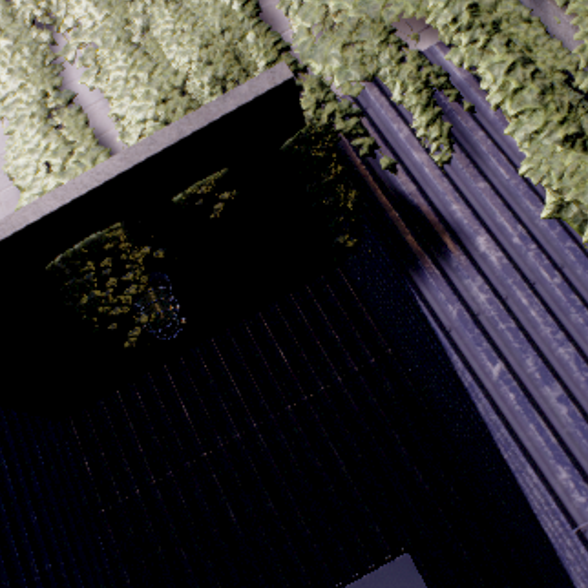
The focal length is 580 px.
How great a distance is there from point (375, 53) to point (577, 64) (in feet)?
3.80

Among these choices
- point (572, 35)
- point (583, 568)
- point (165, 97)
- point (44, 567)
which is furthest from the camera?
point (44, 567)

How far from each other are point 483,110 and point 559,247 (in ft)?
3.10

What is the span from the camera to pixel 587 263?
2994 millimetres

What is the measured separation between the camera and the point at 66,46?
4.20 meters

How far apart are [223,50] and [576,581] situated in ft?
12.2

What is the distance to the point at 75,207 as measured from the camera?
10.4 feet

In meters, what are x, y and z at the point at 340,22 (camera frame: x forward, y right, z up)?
(3.74, 0.29, 1.70)

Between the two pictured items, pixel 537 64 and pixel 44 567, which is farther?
pixel 44 567

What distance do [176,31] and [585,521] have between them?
3.72 m

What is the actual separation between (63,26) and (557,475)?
14.1ft

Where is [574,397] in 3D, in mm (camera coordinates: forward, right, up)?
(2779, 1337, -496)

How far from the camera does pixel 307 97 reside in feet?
11.8

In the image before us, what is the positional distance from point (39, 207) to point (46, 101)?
1240 millimetres

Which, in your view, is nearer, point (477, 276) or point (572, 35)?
point (477, 276)

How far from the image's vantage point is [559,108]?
126 inches

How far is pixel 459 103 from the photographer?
11.3 ft

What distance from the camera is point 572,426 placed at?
2734 millimetres

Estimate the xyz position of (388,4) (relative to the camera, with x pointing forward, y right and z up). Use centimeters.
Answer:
(383, 60, 186)

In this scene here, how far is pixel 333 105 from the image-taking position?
3.57 meters

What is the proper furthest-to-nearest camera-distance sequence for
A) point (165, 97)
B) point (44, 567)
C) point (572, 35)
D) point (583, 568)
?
point (44, 567)
point (165, 97)
point (572, 35)
point (583, 568)

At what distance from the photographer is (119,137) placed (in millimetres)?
3781
